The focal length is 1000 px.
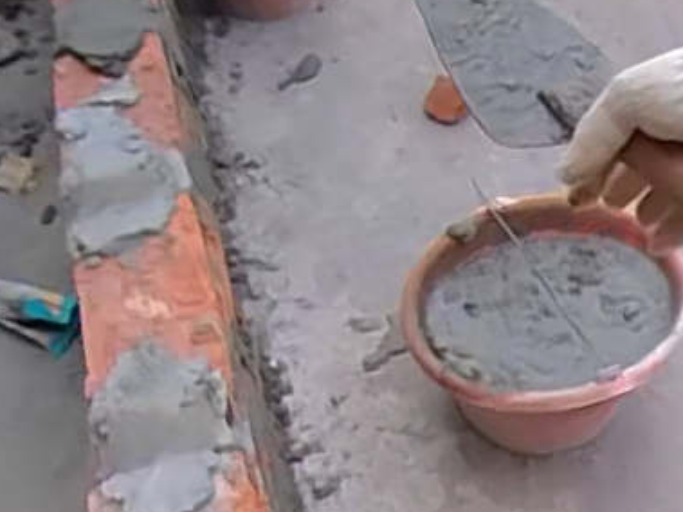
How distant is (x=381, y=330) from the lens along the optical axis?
3.463 ft

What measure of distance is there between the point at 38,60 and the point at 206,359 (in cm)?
78.8

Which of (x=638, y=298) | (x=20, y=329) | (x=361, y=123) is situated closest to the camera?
(x=638, y=298)

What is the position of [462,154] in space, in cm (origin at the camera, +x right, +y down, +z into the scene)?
(14.4, -12.2, 119.7)

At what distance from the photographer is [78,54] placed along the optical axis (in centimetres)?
93.0

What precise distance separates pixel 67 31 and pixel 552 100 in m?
0.511

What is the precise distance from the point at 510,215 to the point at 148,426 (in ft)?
1.340

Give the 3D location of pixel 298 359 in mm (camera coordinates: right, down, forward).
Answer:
(-45, 108, 1049)

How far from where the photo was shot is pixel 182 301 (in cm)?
76.1

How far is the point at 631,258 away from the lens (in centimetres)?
92.0

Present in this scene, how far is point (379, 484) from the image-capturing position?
94.3 centimetres

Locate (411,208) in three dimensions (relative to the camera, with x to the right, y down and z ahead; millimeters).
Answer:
(82, -55, 1166)

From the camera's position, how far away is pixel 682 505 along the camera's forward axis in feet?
2.970

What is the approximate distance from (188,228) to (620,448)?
463mm

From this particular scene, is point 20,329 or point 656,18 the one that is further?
point 656,18

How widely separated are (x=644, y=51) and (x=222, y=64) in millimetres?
571

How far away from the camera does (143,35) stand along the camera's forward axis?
965 millimetres

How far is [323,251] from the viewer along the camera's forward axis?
3.724ft

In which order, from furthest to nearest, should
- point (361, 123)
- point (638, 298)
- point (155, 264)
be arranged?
point (361, 123), point (638, 298), point (155, 264)

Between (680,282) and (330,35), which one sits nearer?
(680,282)

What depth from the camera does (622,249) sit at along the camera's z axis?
92.5 cm

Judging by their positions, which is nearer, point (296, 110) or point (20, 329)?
point (20, 329)

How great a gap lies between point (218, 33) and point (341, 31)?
0.552 feet
